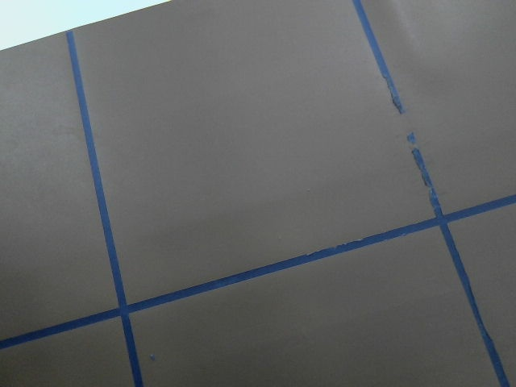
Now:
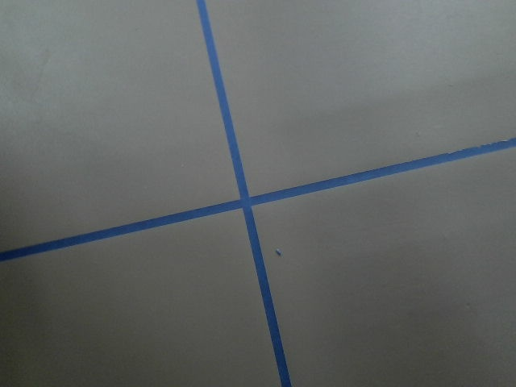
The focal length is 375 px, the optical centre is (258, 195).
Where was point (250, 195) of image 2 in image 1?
[127, 303]
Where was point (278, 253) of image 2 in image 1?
[152, 358]
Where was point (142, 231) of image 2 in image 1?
[31, 342]
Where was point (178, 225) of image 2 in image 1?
[63, 335]
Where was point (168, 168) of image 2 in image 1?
[54, 281]
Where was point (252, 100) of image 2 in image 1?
[131, 213]
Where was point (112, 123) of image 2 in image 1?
[7, 241]
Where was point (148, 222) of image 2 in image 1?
[36, 333]
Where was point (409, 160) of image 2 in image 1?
[271, 263]
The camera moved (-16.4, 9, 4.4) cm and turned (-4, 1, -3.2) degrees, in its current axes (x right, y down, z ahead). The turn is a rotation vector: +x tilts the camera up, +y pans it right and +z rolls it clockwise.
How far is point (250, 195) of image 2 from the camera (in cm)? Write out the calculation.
Same point in image 1: (127, 303)
Lens distortion: small
With the camera's turn undone = (127, 303) rotated by (4, -1, 3.2) degrees = (117, 268)
Disparity in x = 117 - 250 = -133 px
Pixels from centre = 117 - 258 = -141 px
Depth = (focal length * move right - pixels from centre * move ahead) / disparity = (375 * (-16.4) - (-141) * 4.4) / (-133) = (-6150 - (-620.4)) / (-133) = -5529.6 / (-133) = 41.6 cm
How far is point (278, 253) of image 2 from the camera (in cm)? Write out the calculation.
Same point in image 1: (152, 358)
Lens distortion: small
With the camera's turn undone = (152, 358) rotated by (4, -1, 3.2) degrees = (140, 322)
Disparity in x = 140 - 278 = -138 px
Pixels from centre = 140 - 258 = -118 px
Depth = (focal length * move right - pixels from centre * move ahead) / disparity = (375 * (-16.4) - (-118) * 4.4) / (-138) = (-6150 - (-519.2)) / (-138) = -5630.8 / (-138) = 40.8 cm
